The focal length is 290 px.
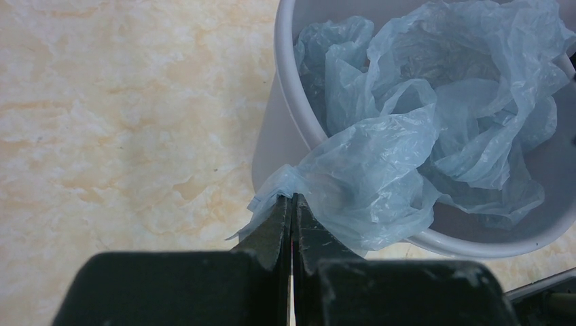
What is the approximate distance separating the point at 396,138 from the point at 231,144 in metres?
0.315

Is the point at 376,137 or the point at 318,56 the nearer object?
the point at 376,137

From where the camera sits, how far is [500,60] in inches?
7.12

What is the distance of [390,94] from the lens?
0.190 meters

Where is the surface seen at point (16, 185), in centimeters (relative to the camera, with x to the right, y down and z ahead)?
(-31.4, 2.6, 33.0)

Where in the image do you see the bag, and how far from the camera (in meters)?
[407,136], 0.134 meters

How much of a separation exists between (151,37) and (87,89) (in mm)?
119

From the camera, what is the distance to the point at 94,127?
0.372 meters

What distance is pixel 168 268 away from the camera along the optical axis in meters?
0.033

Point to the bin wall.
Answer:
(275,136)

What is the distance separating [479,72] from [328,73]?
10.4 centimetres

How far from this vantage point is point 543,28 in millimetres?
181

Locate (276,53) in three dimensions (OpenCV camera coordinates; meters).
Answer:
(-0.009, -0.061, 0.162)

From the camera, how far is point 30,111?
0.357 metres

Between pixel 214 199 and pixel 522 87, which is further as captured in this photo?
pixel 214 199

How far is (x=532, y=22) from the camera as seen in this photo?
18.1cm

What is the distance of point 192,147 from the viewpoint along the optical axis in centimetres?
40.0

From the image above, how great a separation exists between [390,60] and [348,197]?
0.400 feet

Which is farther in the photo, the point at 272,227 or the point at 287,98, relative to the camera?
the point at 287,98
